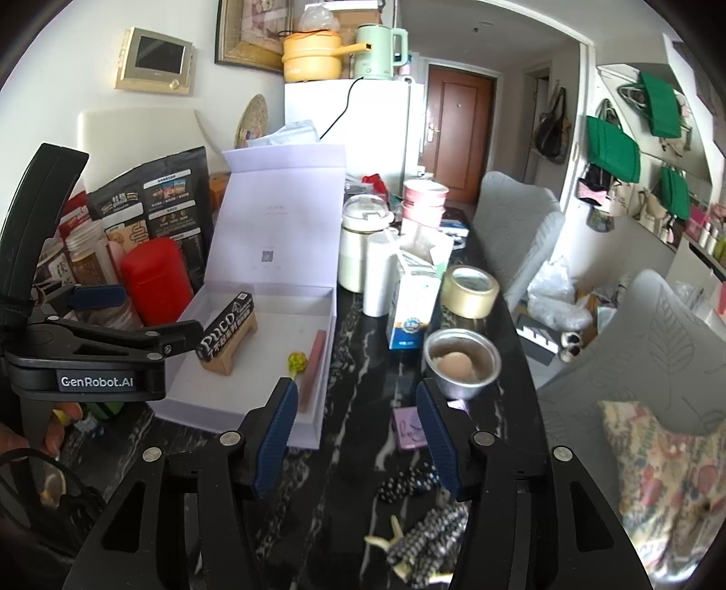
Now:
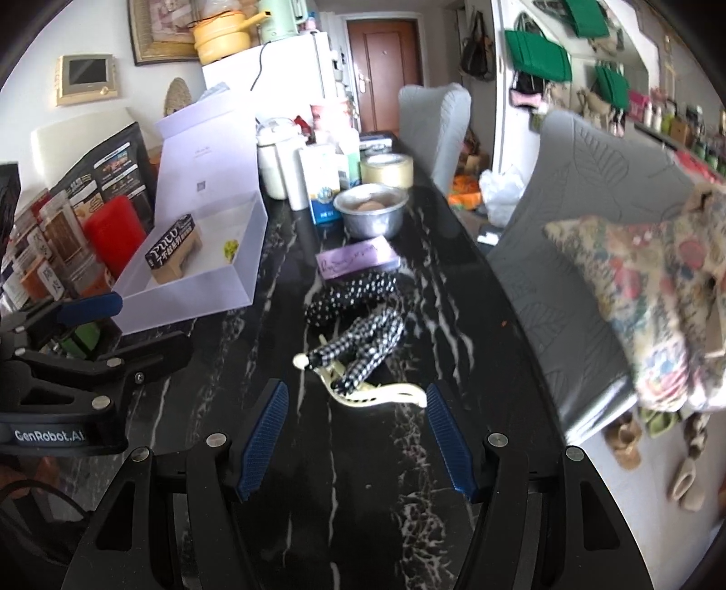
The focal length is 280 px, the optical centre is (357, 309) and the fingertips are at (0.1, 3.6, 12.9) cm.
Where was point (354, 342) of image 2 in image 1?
[429, 540]
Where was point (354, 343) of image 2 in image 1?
[428, 541]
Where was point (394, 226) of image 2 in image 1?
[477, 391]
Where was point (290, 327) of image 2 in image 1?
[359, 491]
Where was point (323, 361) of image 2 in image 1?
[400, 560]
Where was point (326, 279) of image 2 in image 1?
[403, 448]
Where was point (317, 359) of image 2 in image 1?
[398, 559]
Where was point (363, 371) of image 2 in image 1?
[433, 571]
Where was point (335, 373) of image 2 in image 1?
[408, 569]
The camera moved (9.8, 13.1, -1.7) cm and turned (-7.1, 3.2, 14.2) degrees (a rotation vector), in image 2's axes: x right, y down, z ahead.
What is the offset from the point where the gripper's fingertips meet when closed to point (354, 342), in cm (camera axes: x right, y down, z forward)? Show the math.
Match in image 1: (429, 540)
Lens distortion: too large to triangulate
Depth ~ 22.1 cm
Right of the camera = (x - centre x) * depth / focal length = (354 - 357) * 22.1 / 280 = -0.2 cm
Down from the camera = (y - centre y) * depth / focal length = (342 - 309) * 22.1 / 280 = 2.6 cm
Offset = (right, down, depth) - fingertips = (-0.2, 2.6, 22.1) - (0.1, 3.6, 12.9) = (-0.3, -1.0, 9.2) cm
Between the fingers? no
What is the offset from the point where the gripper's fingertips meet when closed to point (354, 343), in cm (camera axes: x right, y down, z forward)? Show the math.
Match in image 1: (428, 541)
Lens distortion: too large to triangulate
Depth ~ 22.2 cm
Right of the camera = (x - centre x) * depth / focal length = (354 - 357) * 22.2 / 280 = -0.2 cm
Down from the camera = (y - centre y) * depth / focal length = (343 - 309) * 22.2 / 280 = 2.7 cm
Offset = (right, down, depth) - fingertips = (-0.2, 2.7, 22.2) - (0.1, 3.6, 12.9) = (-0.3, -0.9, 9.3) cm
Between the fingers? no
